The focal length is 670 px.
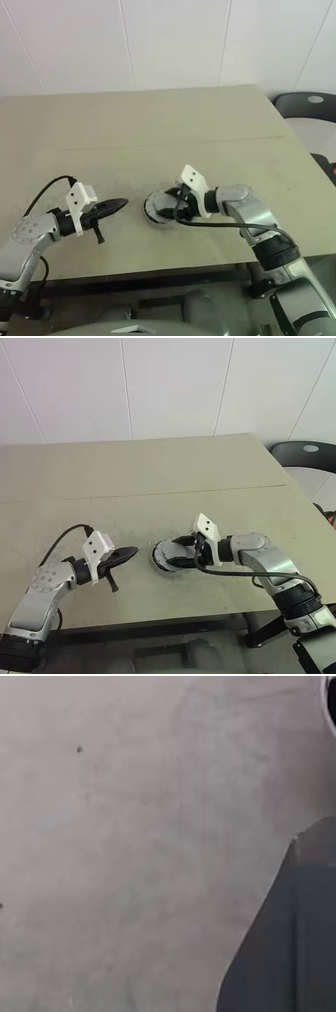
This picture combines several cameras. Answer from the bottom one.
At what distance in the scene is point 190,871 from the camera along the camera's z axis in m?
0.152

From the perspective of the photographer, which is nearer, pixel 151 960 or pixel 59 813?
pixel 151 960

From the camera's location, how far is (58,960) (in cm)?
14.7

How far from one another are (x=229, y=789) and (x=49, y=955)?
5.7 cm

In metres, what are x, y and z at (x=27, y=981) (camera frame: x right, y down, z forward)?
(-0.028, 0.028, 0.146)

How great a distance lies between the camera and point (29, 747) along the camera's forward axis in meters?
0.201

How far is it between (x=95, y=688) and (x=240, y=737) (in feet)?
0.192

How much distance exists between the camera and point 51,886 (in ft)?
0.528

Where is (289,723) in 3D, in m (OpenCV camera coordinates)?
(0.033, -0.033, 0.178)

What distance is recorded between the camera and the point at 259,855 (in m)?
0.150

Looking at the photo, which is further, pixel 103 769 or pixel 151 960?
pixel 103 769

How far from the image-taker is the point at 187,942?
0.140 meters

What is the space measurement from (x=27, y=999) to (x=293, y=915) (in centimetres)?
8.7

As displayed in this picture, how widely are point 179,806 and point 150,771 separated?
0.017 m

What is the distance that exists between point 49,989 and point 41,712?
10.0 cm

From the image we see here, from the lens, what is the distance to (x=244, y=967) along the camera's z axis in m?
0.069

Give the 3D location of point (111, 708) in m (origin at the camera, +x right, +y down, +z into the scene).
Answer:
(-0.017, -0.041, 0.204)

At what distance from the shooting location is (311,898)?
0.232ft

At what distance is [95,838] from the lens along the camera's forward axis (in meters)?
0.167

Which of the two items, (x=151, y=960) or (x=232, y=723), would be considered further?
(x=232, y=723)

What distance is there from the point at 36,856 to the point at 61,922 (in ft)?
0.076
